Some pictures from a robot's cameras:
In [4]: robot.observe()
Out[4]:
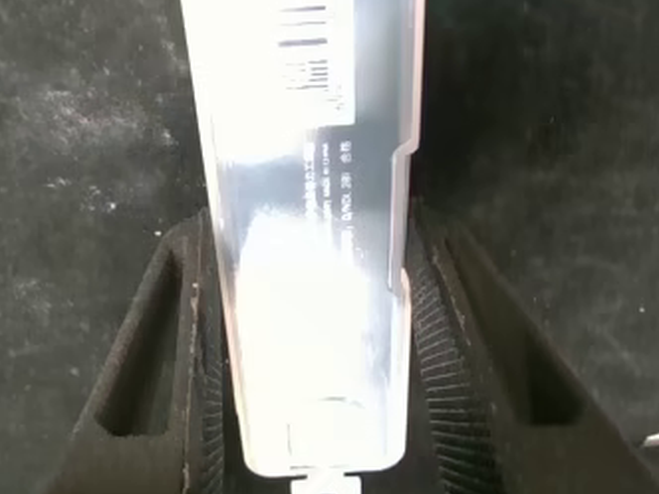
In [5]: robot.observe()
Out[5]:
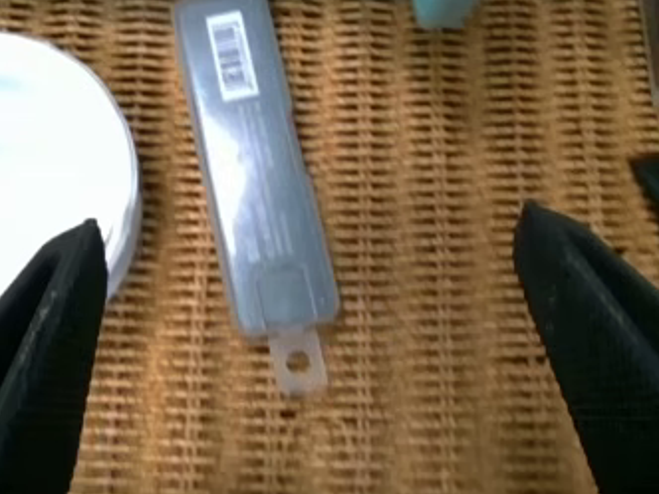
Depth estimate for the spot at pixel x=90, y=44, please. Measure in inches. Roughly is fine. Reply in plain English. The camera sees the spot at pixel x=90, y=44 at a depth of 9 inches.
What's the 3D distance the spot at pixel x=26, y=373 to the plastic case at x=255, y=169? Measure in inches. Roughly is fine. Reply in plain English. The 3D distance between the spot at pixel x=26, y=373 and the plastic case at x=255, y=169 comes to 6 inches.
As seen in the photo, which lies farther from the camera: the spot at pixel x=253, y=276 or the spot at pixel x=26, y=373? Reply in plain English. Checking the spot at pixel x=253, y=276 against the spot at pixel x=26, y=373, the farther from the camera turns out to be the spot at pixel x=253, y=276.
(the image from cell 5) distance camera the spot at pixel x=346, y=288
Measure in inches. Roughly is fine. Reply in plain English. The depth at the spot at pixel x=346, y=288 is 9 inches.
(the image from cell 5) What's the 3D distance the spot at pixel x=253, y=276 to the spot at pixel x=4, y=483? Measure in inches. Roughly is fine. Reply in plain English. The distance separating the spot at pixel x=253, y=276 and the spot at pixel x=4, y=483 is roughly 6 inches.
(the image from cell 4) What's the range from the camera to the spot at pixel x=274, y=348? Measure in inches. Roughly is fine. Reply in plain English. Along the camera's viewing axis, the spot at pixel x=274, y=348 is 5 inches out.
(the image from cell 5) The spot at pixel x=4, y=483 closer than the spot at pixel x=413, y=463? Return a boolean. true
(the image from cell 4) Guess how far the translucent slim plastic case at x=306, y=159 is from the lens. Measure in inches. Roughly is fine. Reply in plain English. The range from the camera to the translucent slim plastic case at x=306, y=159 is 4 inches.
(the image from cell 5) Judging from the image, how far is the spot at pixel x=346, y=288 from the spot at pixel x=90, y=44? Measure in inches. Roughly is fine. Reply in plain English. Measured point to point, the spot at pixel x=346, y=288 and the spot at pixel x=90, y=44 are 5 inches apart.
